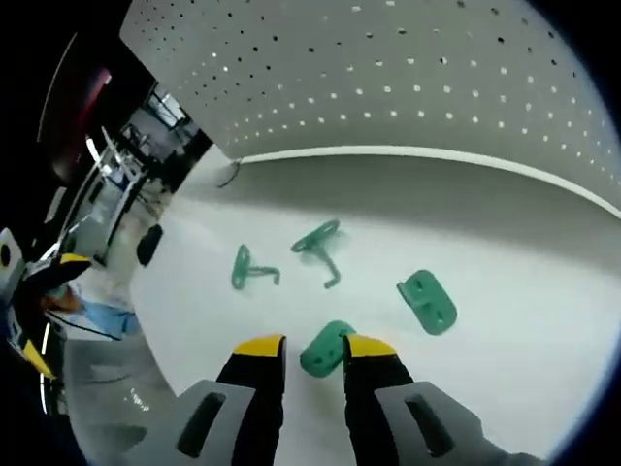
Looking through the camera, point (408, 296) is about 12.3 cm away.
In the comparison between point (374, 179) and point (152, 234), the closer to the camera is point (374, 179).
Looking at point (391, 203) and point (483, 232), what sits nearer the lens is point (483, 232).
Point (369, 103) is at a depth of 15.1 cm.
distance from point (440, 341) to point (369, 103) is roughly 19.6 cm
